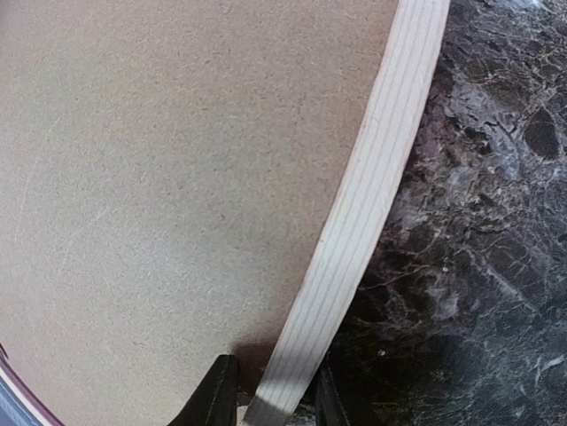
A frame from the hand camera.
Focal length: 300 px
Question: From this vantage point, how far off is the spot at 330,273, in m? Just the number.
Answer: 0.087

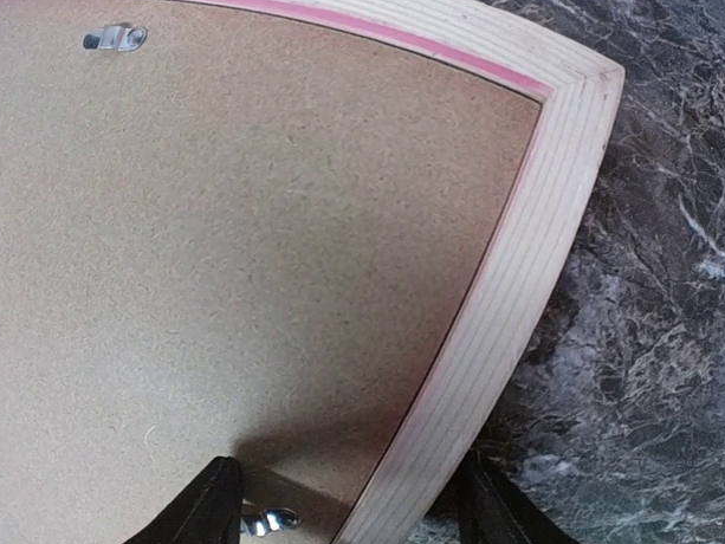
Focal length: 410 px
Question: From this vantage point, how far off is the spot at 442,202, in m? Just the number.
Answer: 0.092

